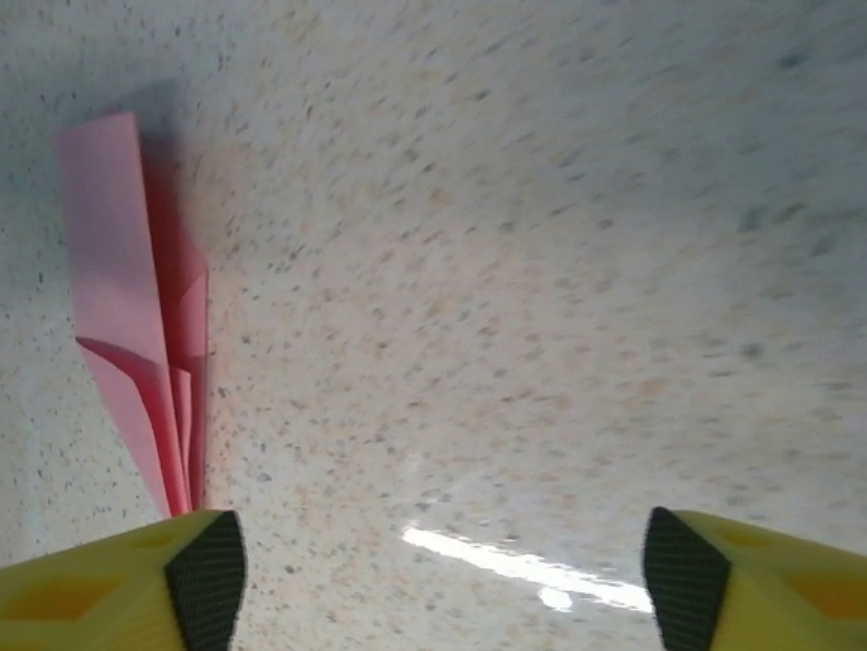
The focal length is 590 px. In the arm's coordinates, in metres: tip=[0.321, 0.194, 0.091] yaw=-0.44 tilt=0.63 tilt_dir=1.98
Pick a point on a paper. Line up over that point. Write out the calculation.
Paper: at (138, 271)
Where the gripper would land: (585, 426)
Error right in the image ≈ -0.194 m
Error up in the image ≈ 0.048 m
Image right, in the arm's axes = (cos(yaw), sin(yaw)) = (cos(-0.44), sin(-0.44)) = (0.905, -0.426)
Image up, in the arm's axes = (-sin(yaw), cos(yaw)) = (0.426, 0.905)
Move = error right × image right + error up × image up = -0.194 × (0.905, -0.426) + 0.048 × (0.426, 0.905) = (-0.155, 0.126) m
New position = tip + move = (0.321, 0.194) + (-0.155, 0.126) = (0.166, 0.320) m
Distance to move = √((-0.155)² + 0.126²) = 0.200 m
Lined up already (within 0.02 m)? 0.200 ≥ 0.02, so no
